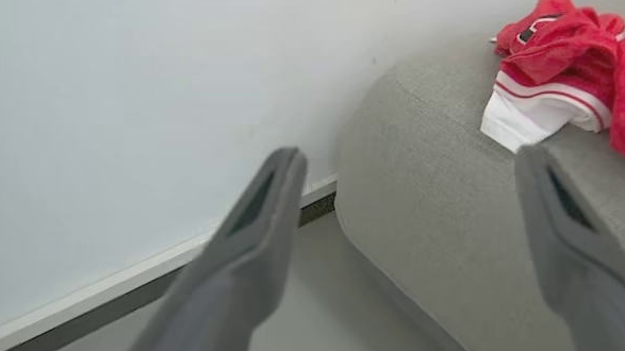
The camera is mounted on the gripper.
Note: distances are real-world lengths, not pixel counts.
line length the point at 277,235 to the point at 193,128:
54.6 centimetres
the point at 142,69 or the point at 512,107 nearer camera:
the point at 512,107
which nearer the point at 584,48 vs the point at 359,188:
the point at 584,48
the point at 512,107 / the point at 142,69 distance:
36.6 centimetres
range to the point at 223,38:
57.1 centimetres
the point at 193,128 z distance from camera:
61.8 centimetres
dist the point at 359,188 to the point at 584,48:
30.5 centimetres
